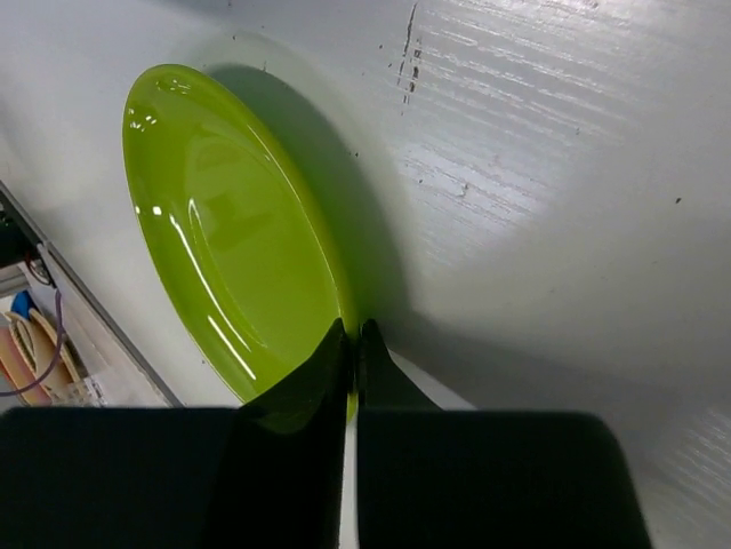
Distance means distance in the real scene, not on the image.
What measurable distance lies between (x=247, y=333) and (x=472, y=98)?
0.160 meters

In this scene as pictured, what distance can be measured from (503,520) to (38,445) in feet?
0.109

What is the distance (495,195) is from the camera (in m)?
0.096

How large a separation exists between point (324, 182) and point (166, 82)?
75 mm

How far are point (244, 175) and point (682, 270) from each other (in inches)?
5.27

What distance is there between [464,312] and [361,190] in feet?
0.142

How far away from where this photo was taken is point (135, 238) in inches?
11.39

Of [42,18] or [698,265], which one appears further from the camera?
[42,18]

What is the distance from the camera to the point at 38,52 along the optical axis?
0.903 feet

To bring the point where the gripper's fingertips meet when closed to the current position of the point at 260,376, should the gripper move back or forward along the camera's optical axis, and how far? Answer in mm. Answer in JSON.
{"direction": "forward", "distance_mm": 63}

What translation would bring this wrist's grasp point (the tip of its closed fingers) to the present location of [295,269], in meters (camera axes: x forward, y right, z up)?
(0.012, -0.023, 0.020)

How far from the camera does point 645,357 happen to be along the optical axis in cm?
8.7

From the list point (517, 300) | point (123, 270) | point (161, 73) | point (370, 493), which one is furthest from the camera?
point (123, 270)

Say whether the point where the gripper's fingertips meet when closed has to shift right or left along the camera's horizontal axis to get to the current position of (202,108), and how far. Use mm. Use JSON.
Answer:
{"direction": "left", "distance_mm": 55}

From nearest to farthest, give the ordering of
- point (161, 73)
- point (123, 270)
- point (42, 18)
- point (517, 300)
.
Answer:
point (517, 300), point (161, 73), point (42, 18), point (123, 270)

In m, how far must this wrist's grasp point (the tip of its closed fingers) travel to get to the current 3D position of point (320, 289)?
0.019

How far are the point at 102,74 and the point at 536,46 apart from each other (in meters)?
0.224

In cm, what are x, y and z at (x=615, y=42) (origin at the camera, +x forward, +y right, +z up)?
(7.0, 3.8, 3.6)

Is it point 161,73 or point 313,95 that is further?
point 161,73

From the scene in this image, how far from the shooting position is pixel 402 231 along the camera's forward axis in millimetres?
120

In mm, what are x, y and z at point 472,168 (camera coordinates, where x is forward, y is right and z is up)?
(97, 21, 22)

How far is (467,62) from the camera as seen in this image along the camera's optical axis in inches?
3.47

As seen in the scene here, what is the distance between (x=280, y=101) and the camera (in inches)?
5.24

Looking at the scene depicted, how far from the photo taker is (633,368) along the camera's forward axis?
9.0 cm

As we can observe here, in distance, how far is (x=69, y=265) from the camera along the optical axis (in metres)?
0.515

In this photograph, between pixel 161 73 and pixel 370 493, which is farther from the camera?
pixel 161 73

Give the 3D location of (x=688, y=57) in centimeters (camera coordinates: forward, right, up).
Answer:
(6.5, 4.6, 3.1)
